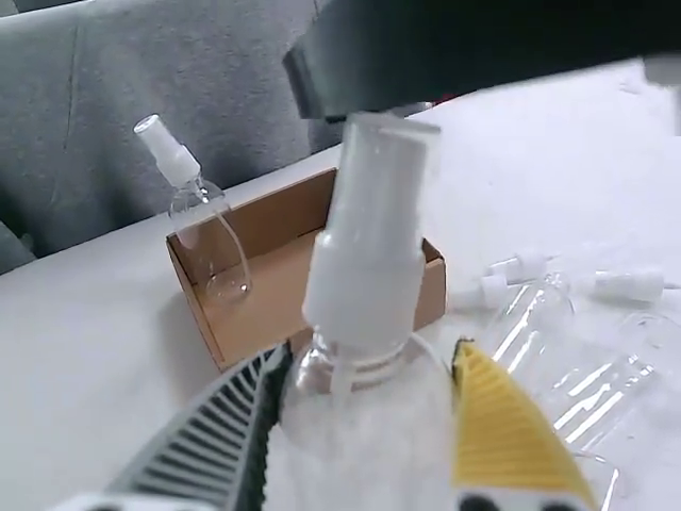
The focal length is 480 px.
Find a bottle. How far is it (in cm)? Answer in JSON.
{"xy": [220, 270], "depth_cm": 37.7}
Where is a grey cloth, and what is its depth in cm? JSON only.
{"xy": [90, 66], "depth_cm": 40.2}
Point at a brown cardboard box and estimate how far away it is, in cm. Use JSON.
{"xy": [275, 226], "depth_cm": 40.3}
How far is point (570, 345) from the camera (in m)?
0.30
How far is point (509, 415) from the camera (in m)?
0.09
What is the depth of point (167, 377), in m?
0.33
